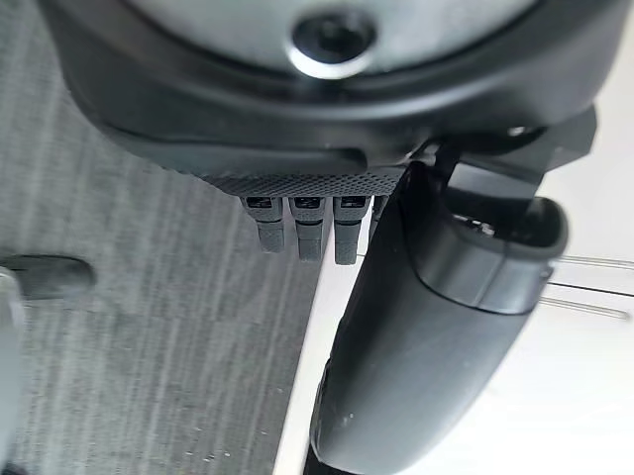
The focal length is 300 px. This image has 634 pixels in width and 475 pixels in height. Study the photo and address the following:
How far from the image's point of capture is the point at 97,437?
1.761 feet

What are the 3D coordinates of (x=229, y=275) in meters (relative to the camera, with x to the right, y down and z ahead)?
(-0.221, 0.057, 0.647)

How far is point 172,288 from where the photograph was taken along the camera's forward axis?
0.582m

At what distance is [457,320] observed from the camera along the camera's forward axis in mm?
65

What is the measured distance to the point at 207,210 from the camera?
0.599 metres

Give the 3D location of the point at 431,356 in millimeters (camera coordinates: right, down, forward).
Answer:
(23, 25, 70)

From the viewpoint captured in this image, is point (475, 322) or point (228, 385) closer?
point (475, 322)

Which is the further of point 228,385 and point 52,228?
point 228,385

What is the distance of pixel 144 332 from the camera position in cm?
56.2

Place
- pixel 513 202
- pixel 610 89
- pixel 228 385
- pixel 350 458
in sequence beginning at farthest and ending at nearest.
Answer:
pixel 228 385 → pixel 610 89 → pixel 350 458 → pixel 513 202

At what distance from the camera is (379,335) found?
0.073m

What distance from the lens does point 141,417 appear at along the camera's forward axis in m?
0.578

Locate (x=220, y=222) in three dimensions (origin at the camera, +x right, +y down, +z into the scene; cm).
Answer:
(-23.0, -5.6, 61.9)

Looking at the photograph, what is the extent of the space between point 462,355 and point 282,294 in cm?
69.2

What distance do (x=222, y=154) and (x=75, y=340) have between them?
622mm

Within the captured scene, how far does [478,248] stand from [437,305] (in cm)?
1.5

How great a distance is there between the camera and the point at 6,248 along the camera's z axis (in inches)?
17.20

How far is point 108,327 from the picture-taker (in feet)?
1.730

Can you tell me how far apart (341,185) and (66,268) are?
574 mm

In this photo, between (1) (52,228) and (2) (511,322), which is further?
(1) (52,228)

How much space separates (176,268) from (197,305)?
8.9cm

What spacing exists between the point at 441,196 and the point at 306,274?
28.42 inches

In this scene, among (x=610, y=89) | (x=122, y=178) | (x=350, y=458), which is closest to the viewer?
(x=350, y=458)
